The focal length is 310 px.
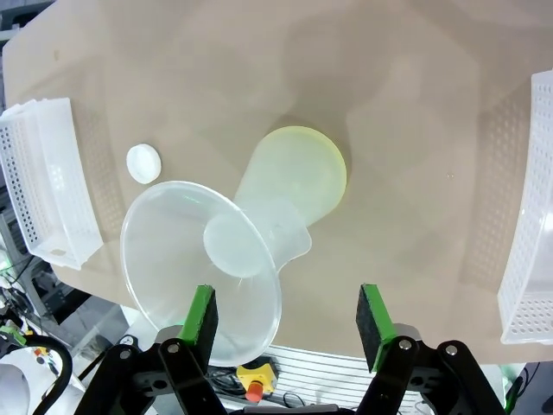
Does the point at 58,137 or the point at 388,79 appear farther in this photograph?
the point at 58,137

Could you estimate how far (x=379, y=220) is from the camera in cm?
33.3

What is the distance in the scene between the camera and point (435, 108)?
269 millimetres

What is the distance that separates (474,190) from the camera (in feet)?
0.933

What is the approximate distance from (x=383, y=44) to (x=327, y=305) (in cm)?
32.2

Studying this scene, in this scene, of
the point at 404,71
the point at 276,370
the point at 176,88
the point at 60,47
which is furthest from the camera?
the point at 276,370

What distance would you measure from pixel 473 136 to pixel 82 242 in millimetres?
574

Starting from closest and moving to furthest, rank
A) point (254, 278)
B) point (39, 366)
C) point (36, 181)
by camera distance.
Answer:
point (254, 278)
point (36, 181)
point (39, 366)

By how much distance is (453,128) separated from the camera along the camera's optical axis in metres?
0.270

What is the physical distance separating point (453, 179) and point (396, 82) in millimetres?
115

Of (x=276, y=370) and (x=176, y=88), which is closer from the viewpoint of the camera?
(x=176, y=88)

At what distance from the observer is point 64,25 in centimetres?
35.5

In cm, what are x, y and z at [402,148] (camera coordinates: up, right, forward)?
(6.5, 12.5, 29.5)

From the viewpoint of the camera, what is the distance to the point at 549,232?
265mm

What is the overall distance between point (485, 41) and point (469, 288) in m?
0.280

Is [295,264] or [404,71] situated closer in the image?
[404,71]

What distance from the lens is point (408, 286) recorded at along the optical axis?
353 mm

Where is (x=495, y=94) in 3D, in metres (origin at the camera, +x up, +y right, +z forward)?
(0.116, 0.213, 0.240)

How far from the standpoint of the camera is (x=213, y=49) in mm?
312

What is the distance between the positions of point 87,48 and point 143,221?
14.95 inches

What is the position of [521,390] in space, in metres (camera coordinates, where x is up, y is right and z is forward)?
(-0.406, 0.555, 0.471)

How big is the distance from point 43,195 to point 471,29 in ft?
2.483

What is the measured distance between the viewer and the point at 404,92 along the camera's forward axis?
0.272 m
